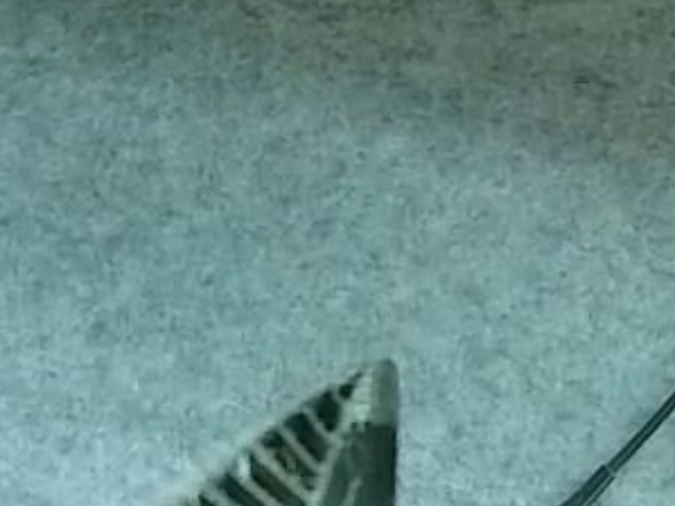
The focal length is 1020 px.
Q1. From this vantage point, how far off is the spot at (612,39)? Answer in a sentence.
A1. The spot at (612,39) appears at a camera distance of 35.9 centimeters.

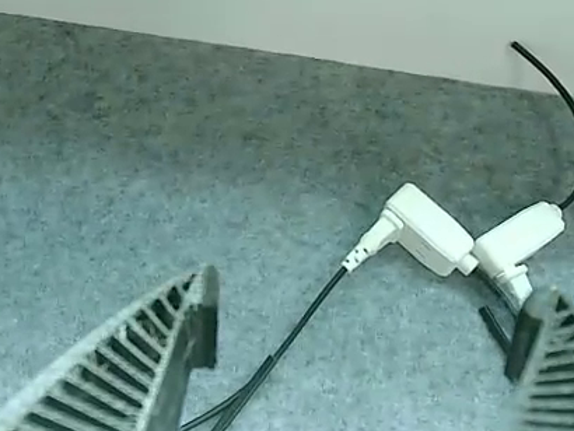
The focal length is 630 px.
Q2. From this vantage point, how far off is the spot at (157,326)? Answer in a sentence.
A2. The spot at (157,326) appears at a camera distance of 10.8 centimeters.

